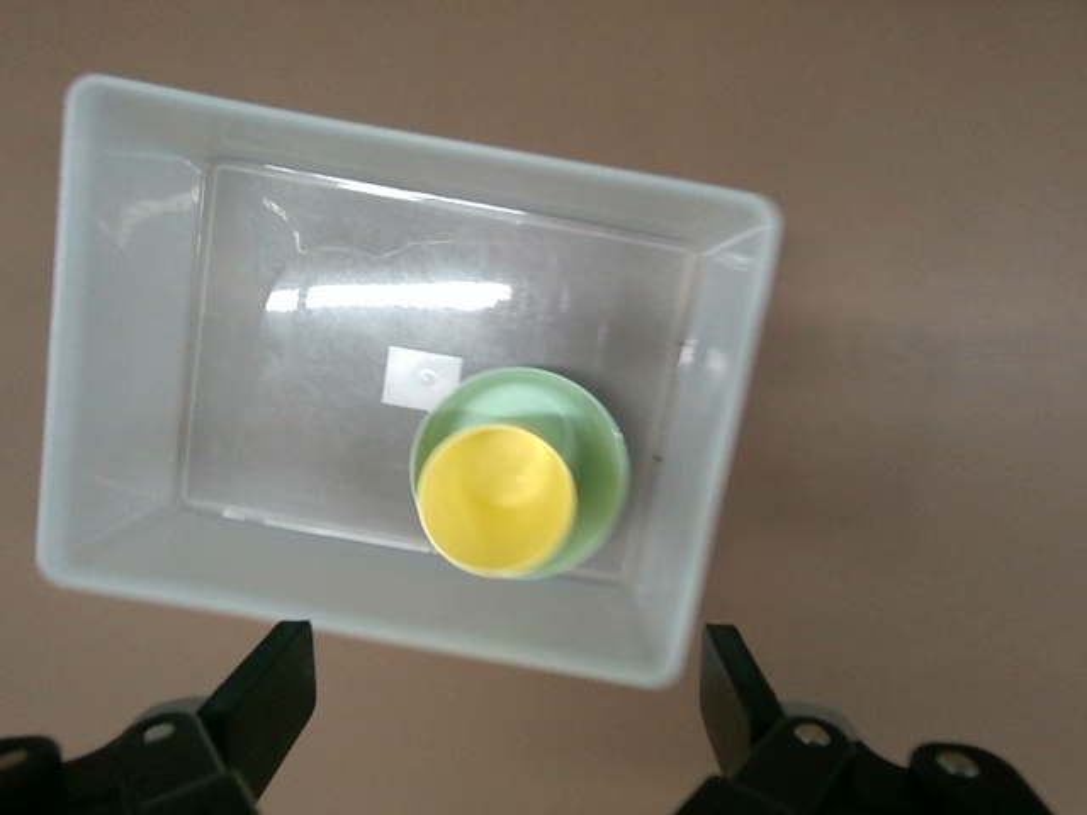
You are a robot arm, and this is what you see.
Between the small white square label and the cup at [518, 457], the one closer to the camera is the cup.
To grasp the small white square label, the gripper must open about 4.3 cm.
